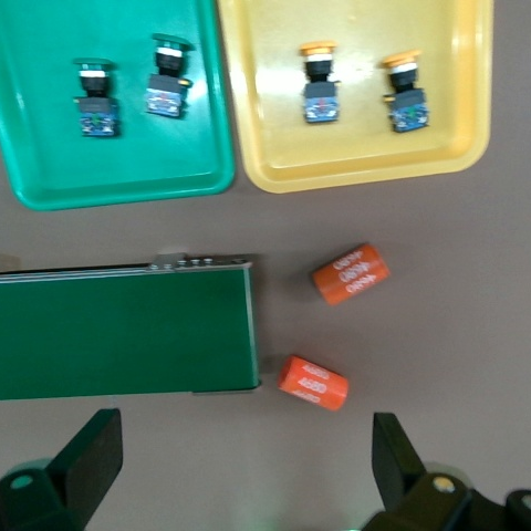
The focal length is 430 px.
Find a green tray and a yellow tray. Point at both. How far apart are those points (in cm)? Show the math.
Green tray: pixel (27, 41), depth ≈ 45.3 cm
Yellow tray: pixel (292, 155), depth ≈ 49.0 cm
Difference in the image plane ≈ 30.7 cm
Depth difference = 49.0 - 45.3 = 3.7 cm
Total distance = sqrt(difference in the image plane^2 + depth difference^2) = sqrt(30.7^2 + 3.7^2) = 30.9 cm
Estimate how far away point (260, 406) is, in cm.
59.8
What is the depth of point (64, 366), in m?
0.496
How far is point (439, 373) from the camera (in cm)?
57.9
